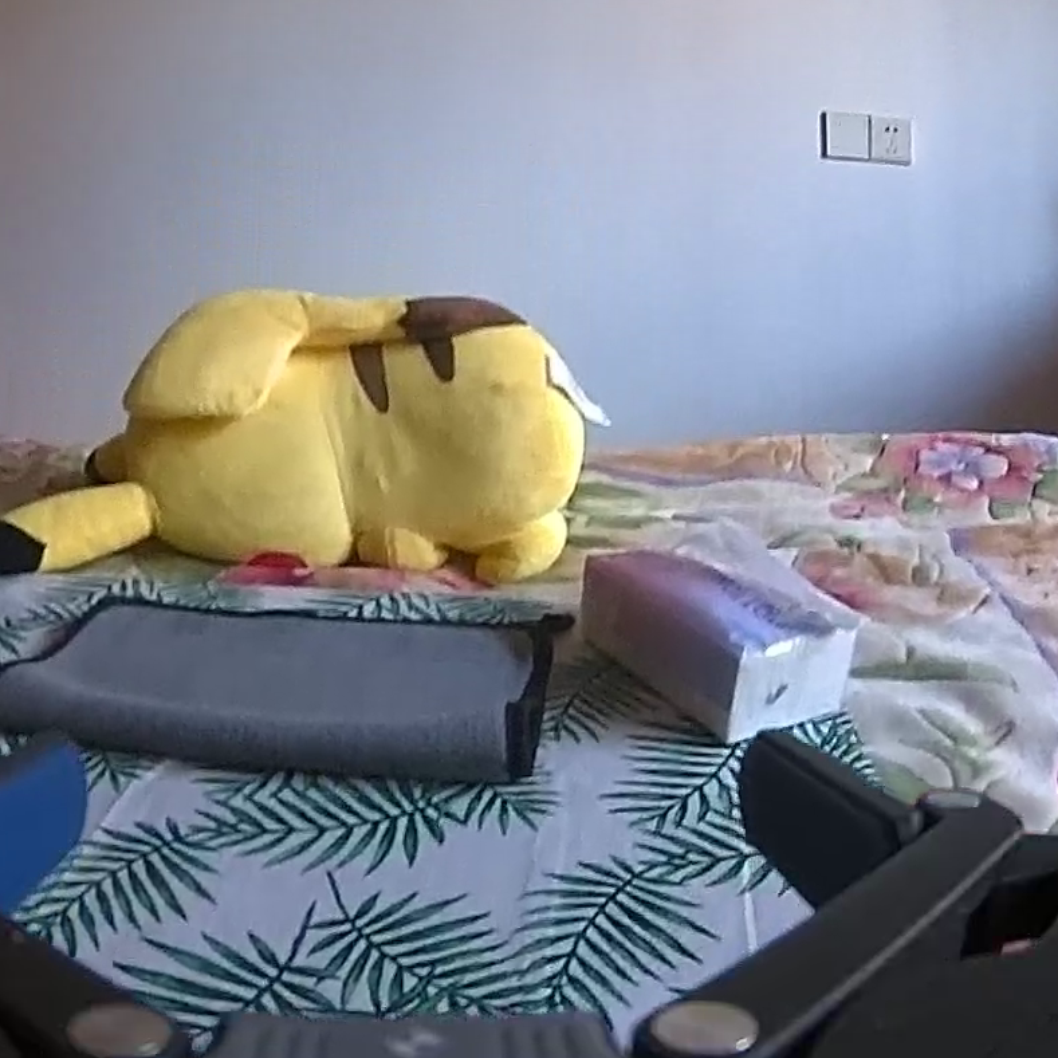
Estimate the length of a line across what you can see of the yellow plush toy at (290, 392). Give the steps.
Real span ≈ 20.3 cm
Opposite edges: (288, 552), (292, 292)
Span in the image = sqrt((292 - 288)^2 + (552 - 292)^2) = 260 px
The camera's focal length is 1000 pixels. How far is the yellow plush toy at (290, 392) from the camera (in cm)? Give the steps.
Distance = focal length * real span / span in the image = 1000 * 20.3 / 260 = 78.1 cm
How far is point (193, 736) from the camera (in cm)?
45.3
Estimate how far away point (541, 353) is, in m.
0.747
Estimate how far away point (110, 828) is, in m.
0.398
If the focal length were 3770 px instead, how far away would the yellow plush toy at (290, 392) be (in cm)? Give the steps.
Distance = focal length * real span / span in the image = 3770 * 20.3 / 260 = 294.4 cm
